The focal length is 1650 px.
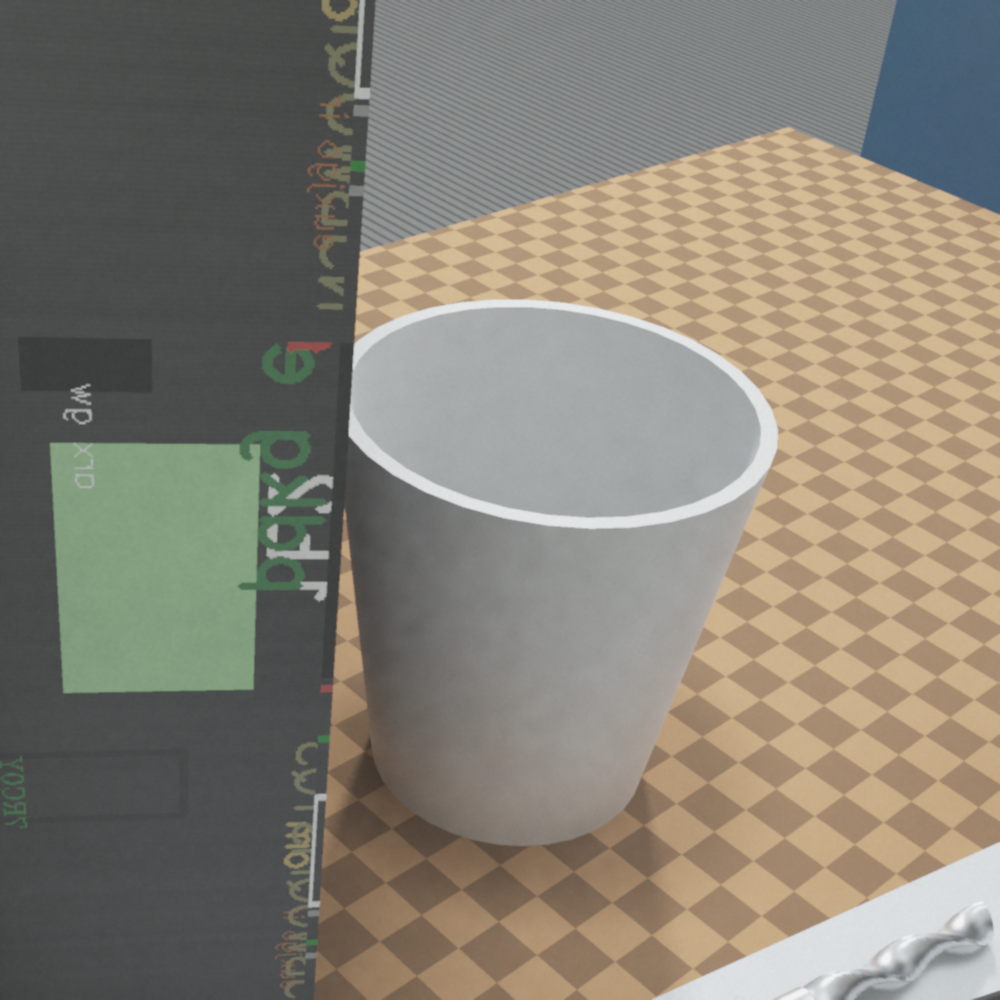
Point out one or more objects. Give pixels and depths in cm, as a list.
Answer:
- cup [529,608]: 27.9 cm

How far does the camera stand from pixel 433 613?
0.287 metres

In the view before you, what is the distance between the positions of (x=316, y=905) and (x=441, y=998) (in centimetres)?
7.1

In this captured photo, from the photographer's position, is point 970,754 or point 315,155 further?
point 970,754

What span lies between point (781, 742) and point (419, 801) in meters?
0.084

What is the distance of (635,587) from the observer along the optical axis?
0.914ft

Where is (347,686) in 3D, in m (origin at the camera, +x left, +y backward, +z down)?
(0.033, -0.357, 0.040)

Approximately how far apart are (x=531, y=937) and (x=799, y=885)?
5.6cm

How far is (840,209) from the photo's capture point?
0.614 meters

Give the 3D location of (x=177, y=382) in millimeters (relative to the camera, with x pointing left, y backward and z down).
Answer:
(35, -179, -13)

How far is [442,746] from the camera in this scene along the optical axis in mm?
308

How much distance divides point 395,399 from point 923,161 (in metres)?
0.481

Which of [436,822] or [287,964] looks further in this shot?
[436,822]

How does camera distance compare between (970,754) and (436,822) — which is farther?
(970,754)

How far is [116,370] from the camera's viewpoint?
0.177m

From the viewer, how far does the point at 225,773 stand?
0.212m

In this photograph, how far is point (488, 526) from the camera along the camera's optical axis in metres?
0.269

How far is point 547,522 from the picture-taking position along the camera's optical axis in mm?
266
